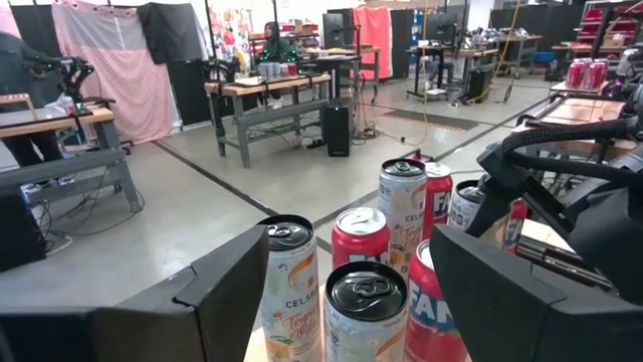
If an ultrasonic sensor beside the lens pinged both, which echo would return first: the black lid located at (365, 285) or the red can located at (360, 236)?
the black lid
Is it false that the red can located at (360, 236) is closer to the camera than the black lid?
yes
